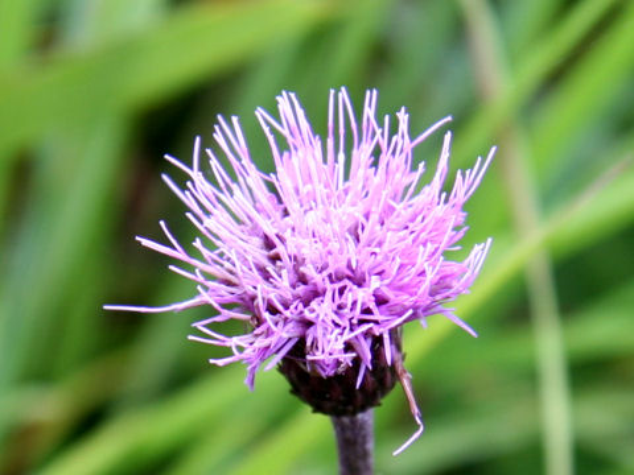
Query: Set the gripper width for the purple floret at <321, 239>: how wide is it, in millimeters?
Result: 33 millimeters
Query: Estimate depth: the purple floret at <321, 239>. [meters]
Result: 0.132 meters
